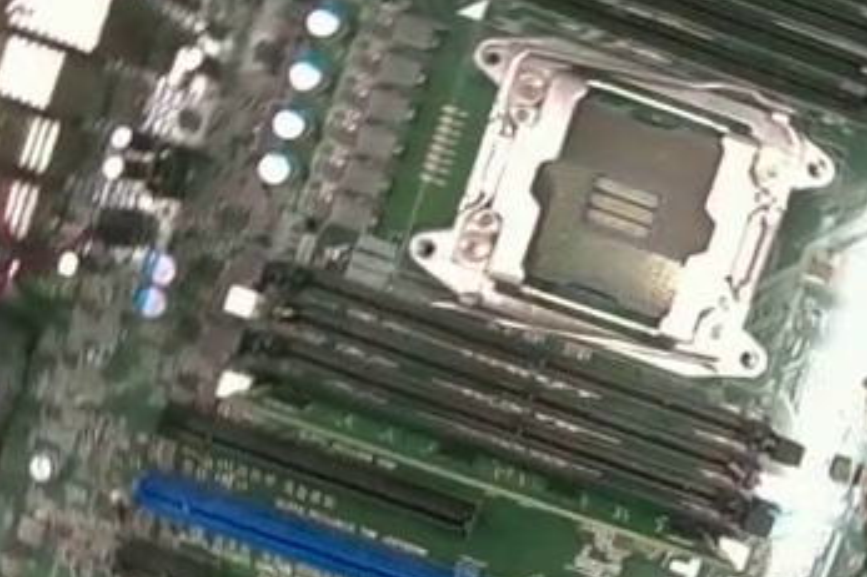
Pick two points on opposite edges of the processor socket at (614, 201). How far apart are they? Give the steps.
Real size: about 8.4 cm
Edges: (475, 160), (770, 247)
Size in the image = sqrt((770 - 475)^2 + (247 - 160)^2) = 308 px
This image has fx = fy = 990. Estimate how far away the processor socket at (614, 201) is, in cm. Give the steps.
Distance from the camera = focal length * real size / size in the image = 990 * 8.4 / 308 = 27.0 cm
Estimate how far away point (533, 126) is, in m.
0.267
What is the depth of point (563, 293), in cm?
27.2
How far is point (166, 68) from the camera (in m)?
0.270
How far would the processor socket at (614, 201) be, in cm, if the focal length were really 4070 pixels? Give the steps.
Distance from the camera = focal length * real size / size in the image = 4070 * 8.4 / 308 = 111.0 cm
